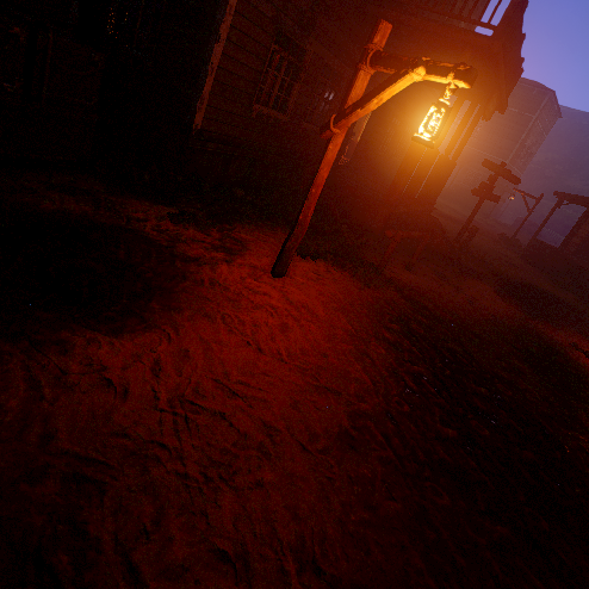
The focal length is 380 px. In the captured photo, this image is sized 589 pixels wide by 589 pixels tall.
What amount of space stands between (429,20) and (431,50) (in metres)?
2.17

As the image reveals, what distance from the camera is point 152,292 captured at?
157 inches

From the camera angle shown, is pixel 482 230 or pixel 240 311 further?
pixel 482 230

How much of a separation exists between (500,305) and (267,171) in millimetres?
6559

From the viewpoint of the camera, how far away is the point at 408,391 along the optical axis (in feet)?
14.2

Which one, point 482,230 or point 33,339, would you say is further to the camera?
point 482,230

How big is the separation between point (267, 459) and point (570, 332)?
10044mm

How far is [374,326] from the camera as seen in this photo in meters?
5.47

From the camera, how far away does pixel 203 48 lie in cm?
613

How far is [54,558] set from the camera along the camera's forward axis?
1.83 meters

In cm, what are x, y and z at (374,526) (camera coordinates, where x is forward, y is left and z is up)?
(268, -55, -158)

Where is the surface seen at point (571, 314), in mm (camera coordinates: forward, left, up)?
(11964, -8663, -597)

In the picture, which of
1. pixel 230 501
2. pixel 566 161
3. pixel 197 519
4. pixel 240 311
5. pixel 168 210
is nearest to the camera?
pixel 197 519

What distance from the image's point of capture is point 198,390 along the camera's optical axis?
3.08 m

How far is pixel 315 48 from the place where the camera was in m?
8.01

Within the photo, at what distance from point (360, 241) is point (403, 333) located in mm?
3473

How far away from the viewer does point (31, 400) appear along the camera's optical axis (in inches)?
97.0

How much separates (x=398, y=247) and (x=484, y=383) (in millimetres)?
5774

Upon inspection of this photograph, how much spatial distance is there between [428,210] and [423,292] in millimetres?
5914

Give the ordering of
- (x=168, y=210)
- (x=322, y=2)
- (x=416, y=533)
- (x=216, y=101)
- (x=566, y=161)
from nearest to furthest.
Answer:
1. (x=416, y=533)
2. (x=168, y=210)
3. (x=216, y=101)
4. (x=322, y=2)
5. (x=566, y=161)

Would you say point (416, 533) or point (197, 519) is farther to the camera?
point (416, 533)

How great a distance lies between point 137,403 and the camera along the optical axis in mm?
2753

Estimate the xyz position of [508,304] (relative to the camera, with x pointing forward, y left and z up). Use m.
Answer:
(9.71, -5.44, -0.24)
